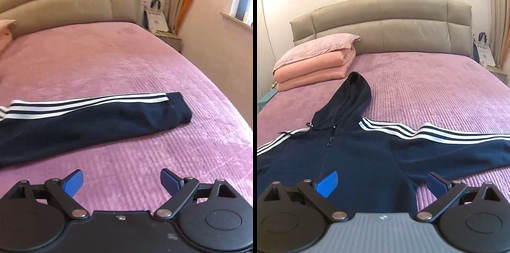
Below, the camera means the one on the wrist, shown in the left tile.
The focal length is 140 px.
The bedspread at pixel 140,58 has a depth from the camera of 574 mm.
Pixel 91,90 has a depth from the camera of 397 mm.
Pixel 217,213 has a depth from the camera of 48 mm.
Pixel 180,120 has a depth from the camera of 339 mm.
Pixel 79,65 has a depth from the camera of 493 mm.
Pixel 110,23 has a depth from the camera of 1036 mm.
